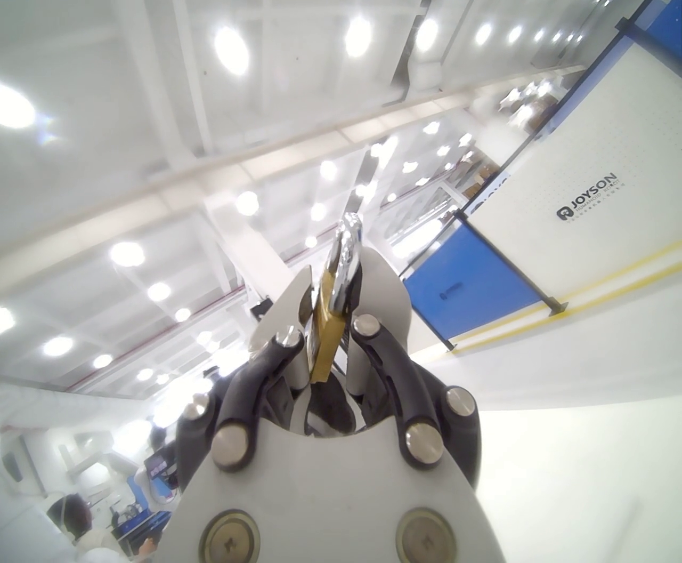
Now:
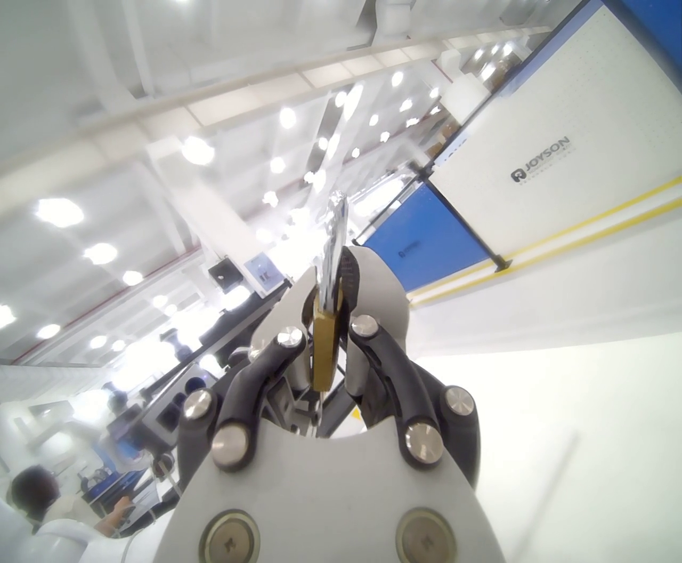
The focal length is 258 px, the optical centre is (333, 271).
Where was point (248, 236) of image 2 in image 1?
[288, 278]
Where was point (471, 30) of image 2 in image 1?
[503, 77]
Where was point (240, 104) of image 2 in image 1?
[285, 160]
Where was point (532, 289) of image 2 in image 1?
[593, 336]
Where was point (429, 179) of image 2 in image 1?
[469, 219]
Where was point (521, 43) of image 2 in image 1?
[555, 84]
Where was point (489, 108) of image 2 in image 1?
[528, 148]
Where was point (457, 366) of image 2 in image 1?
[508, 426]
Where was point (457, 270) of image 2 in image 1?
[504, 314]
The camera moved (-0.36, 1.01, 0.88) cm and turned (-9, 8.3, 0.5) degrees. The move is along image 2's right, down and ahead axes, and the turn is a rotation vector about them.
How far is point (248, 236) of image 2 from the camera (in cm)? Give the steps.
Same point in image 1: (288, 278)
Lens distortion: small
With the camera's turn undone = (288, 278) rotated by (9, -8.3, -0.5) degrees = (247, 237)
Shift in x = 247 - 248 = -1 px, too small to triangulate
Estimated depth ≈ 265.0 cm
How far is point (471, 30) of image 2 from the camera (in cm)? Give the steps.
Same point in image 1: (503, 77)
Lens distortion: too large to triangulate
Estimated depth ≈ 473.5 cm
